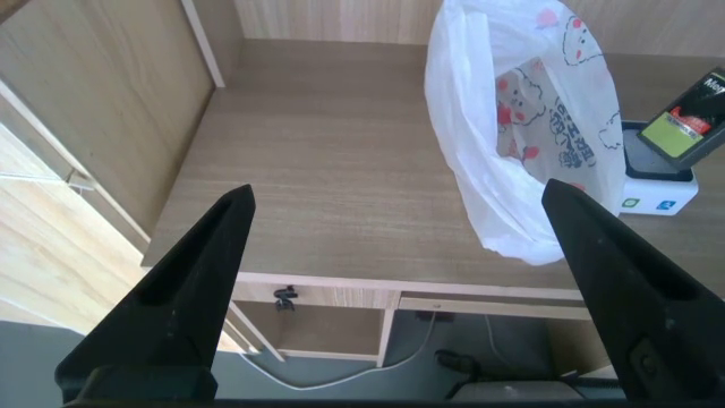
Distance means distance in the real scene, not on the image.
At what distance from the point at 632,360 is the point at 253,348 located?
988 mm

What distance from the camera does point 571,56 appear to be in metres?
0.453

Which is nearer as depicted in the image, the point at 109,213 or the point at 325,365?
the point at 109,213

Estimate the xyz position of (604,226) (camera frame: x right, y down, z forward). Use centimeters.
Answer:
(6.7, 0.4, 10.2)

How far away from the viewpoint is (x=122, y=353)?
72 millimetres

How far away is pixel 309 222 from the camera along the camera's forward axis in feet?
1.491

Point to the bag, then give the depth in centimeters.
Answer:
[521,135], 52.7 centimeters

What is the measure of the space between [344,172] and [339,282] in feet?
0.497

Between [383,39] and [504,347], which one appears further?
[504,347]

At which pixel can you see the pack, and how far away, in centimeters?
(680, 122), 39.8 centimeters

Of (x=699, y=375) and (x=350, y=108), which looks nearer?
(x=699, y=375)

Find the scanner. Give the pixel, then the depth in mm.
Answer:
(656, 189), 432 mm

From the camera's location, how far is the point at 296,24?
641mm

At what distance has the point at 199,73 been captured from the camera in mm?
556

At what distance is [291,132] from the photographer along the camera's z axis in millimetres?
541

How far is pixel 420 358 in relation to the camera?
3.267 ft

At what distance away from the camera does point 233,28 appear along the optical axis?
61.5cm

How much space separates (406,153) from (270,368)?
740 mm

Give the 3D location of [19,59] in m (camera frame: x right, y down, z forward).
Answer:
(-0.266, -0.118, 0.296)

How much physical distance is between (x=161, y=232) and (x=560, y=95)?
51.0cm
